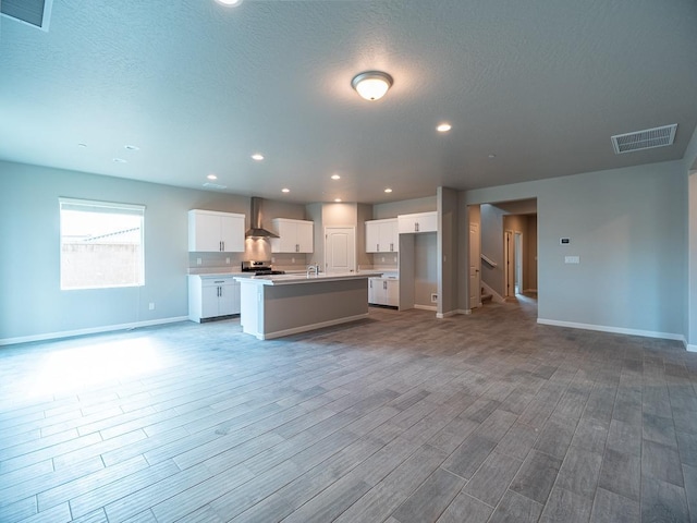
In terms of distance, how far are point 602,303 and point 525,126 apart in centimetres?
382

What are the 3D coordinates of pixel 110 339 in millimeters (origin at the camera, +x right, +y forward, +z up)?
(-3887, 5188, -1272)

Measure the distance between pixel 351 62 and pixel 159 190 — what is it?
5.54 metres

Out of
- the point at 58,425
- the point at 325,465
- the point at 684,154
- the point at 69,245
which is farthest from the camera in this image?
the point at 69,245

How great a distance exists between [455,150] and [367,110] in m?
1.81

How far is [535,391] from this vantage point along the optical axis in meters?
3.11

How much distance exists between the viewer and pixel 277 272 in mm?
7906

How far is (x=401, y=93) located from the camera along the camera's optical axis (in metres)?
2.83

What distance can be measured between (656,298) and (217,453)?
6534 mm

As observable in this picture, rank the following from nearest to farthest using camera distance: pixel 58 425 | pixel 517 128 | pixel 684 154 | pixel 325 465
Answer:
pixel 325 465
pixel 58 425
pixel 517 128
pixel 684 154

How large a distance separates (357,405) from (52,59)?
3.60 m

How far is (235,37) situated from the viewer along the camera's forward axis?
2107 millimetres

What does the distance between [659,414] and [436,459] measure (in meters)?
2.11

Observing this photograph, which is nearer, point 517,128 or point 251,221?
point 517,128

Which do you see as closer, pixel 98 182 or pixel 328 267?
pixel 98 182

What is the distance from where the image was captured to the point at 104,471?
2.00 m

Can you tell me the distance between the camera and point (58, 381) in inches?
135

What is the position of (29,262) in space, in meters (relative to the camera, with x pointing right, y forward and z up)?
(-5.08, 5.06, -0.01)

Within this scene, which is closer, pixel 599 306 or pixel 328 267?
pixel 599 306

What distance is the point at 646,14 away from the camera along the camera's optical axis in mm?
1908

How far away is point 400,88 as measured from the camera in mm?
2754

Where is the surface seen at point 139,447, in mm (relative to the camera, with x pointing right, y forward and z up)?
(-1474, 2244, -1312)

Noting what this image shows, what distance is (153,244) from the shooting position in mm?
6293
